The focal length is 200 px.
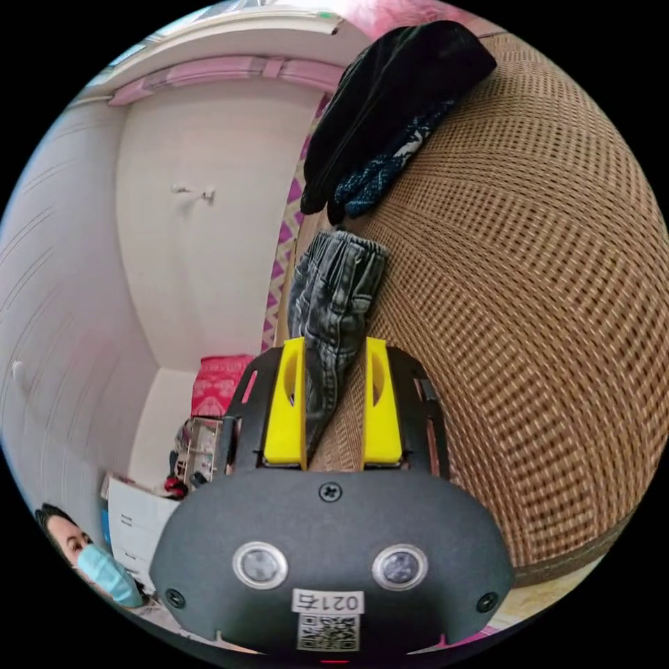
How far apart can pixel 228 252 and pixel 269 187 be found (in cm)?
83.0

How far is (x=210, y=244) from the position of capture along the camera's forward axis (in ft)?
5.675

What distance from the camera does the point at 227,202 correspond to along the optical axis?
1451 millimetres

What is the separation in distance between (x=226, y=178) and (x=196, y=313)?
1.804m

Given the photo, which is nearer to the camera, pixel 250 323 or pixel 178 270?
pixel 178 270

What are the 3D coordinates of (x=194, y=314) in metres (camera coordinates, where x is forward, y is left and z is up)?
(2.348, 2.041, 0.374)

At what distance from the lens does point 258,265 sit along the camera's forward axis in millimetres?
2024

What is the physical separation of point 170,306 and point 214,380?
1.359m

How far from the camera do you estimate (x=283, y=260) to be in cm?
200.4

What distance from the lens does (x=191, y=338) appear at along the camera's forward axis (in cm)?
264.5

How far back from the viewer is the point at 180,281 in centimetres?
193.9

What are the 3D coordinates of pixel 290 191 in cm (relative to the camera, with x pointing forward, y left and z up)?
(147.8, 43.4, 135.9)

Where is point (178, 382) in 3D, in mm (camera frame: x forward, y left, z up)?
(2995, 3066, -796)

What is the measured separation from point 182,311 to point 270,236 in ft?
5.609

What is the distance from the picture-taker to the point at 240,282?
2149mm

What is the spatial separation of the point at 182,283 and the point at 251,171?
1.572m

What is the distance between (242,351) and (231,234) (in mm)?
1904

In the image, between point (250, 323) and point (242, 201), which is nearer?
point (242, 201)

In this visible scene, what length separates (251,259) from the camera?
6.431ft

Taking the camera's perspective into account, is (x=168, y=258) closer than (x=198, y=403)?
Yes

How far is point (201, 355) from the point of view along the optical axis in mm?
2953
